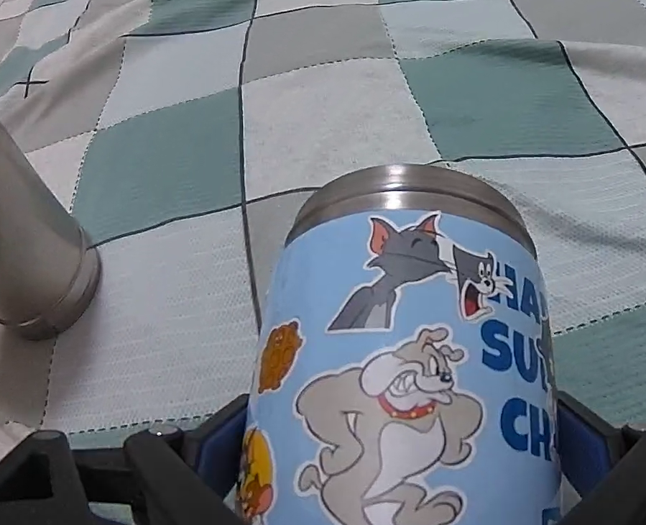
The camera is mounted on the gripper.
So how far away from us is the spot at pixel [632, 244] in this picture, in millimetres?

approximately 202 mm

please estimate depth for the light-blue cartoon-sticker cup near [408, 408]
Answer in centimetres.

approximately 9.8 cm

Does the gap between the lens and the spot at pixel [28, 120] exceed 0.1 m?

yes

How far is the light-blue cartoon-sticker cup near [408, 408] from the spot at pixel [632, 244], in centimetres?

approximately 15.9 cm

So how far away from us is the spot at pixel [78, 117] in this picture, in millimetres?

approximately 346 mm

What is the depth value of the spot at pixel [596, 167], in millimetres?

approximately 241 mm

